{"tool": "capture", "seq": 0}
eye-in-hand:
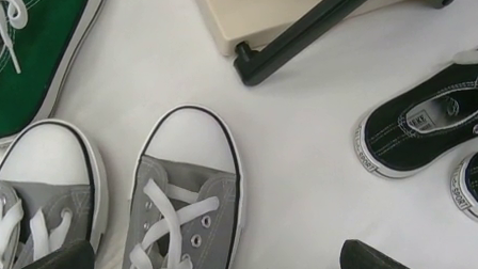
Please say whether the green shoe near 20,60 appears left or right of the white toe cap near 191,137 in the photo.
Left

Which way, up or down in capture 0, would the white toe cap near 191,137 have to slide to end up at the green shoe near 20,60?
Up

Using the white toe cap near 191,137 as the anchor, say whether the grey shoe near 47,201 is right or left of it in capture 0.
Left

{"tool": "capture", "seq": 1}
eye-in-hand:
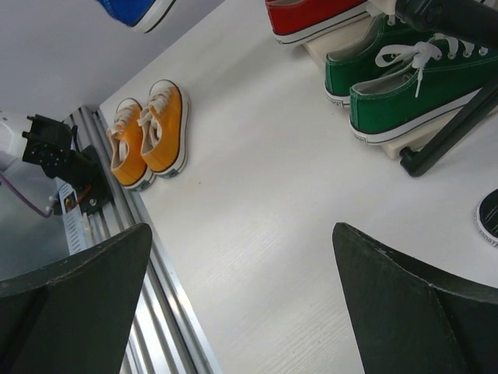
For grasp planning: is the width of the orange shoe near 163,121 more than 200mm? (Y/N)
N

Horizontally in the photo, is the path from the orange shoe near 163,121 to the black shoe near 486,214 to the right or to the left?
Right

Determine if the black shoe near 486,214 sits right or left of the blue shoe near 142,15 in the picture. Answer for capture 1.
Right

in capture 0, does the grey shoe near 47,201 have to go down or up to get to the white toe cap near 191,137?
Up

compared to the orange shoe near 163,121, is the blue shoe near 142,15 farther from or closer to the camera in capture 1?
Closer

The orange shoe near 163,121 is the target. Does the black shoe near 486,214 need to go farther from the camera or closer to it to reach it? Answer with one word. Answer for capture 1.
Farther

